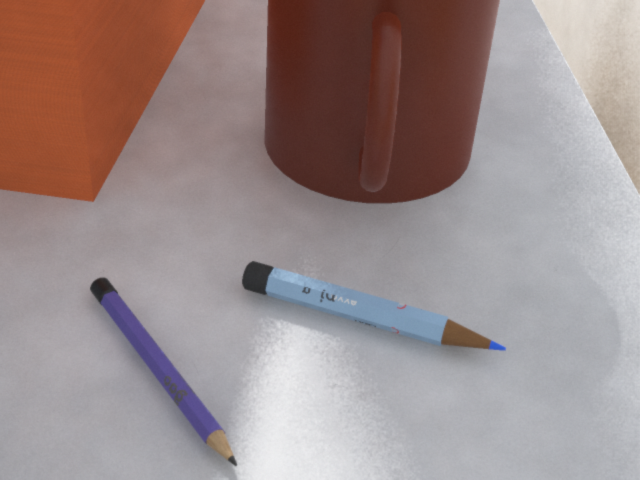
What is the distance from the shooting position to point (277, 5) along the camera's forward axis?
0.36 m

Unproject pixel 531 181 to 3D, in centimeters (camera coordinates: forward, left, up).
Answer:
(40.4, -8.8, 2.4)

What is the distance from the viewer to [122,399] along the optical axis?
299 mm

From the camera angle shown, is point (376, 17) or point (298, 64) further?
point (298, 64)

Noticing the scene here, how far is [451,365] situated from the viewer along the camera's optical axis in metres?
0.32

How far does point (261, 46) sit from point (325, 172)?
0.417 ft

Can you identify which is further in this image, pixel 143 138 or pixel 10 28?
pixel 143 138

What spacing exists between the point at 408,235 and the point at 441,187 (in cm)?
3.4

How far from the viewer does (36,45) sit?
13.23 inches

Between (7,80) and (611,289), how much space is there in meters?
0.23

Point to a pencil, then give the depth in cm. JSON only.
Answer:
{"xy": [361, 307], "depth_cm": 32.5}

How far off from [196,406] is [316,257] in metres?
0.09

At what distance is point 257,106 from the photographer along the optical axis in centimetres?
43.8

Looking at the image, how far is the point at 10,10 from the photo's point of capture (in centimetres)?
32.9

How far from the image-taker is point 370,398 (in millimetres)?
305

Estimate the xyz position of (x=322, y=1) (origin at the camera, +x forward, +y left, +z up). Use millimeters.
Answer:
(339, -1, 84)

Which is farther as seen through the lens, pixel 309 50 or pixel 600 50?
pixel 600 50

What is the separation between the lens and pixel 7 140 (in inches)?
14.31
